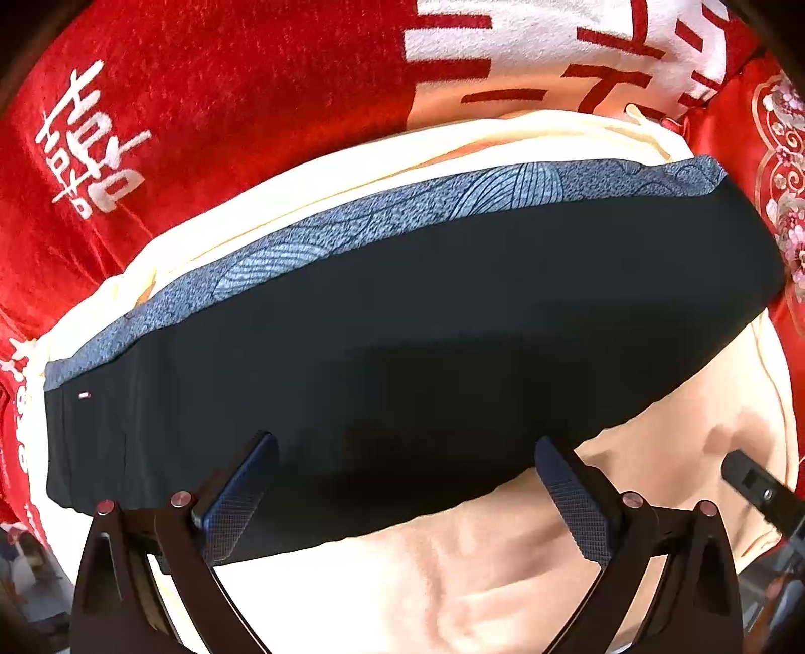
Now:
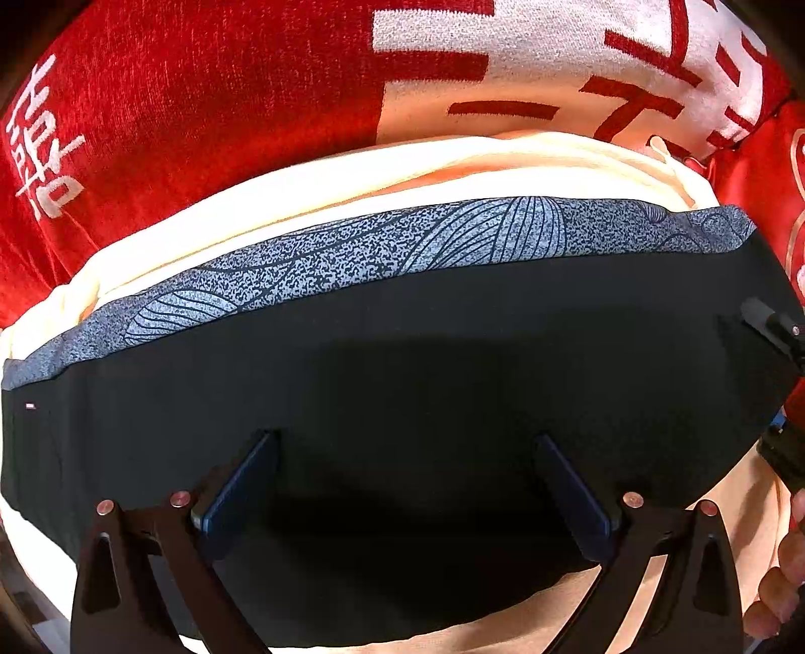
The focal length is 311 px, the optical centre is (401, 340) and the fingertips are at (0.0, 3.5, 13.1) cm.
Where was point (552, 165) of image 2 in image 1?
[548, 136]
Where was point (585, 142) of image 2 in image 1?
[571, 115]
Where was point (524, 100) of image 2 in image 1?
[519, 87]
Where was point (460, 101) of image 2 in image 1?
[471, 93]
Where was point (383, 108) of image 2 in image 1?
[414, 102]
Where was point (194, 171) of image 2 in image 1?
[254, 159]
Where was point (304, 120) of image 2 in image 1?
[351, 114]
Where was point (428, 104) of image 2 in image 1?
[447, 97]
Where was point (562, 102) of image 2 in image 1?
[549, 86]
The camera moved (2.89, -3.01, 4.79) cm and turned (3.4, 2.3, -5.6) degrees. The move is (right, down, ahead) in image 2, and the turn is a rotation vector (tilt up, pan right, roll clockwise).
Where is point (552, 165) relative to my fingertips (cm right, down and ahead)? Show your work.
Same point in image 1: (548, 136)
Lens distortion: too large to triangulate
Estimated depth ~ 16.4 cm
Right of the camera ~ 10.0 cm
Down from the camera ~ -11.6 cm
Offset = (right, down, depth) - fingertips = (10.0, -11.6, 16.4) - (0.0, 3.5, 13.1) = (10.0, -15.1, 3.3) cm
If I closed now, would that point be between the fingertips? no
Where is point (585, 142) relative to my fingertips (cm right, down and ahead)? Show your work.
Same point in image 1: (571, 115)
Lens distortion: too large to triangulate
Estimated depth ~ 16.2 cm
Right of the camera ~ 13.4 cm
Down from the camera ~ -14.5 cm
Offset = (right, down, depth) - fingertips = (13.4, -14.5, 16.2) - (0.0, 3.5, 13.1) = (13.4, -18.0, 3.1) cm
If I closed now, would that point be between the fingertips? no
